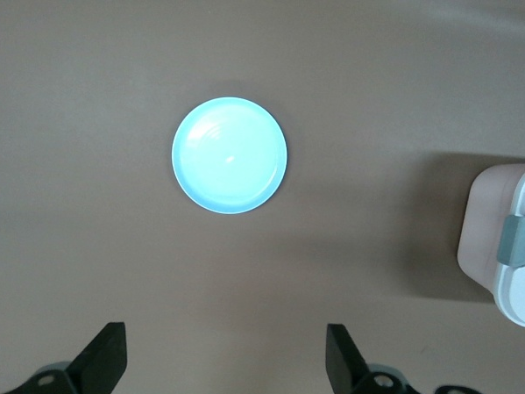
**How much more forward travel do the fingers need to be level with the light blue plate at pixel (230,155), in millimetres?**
408 mm more.

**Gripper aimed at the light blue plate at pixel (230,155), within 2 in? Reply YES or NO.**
NO

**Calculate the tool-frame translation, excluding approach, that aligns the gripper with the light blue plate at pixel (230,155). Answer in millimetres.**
Move the gripper 19 mm to the left and 123 mm up.

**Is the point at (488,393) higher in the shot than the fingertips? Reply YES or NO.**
NO.

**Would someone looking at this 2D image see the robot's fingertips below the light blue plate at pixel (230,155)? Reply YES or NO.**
YES.

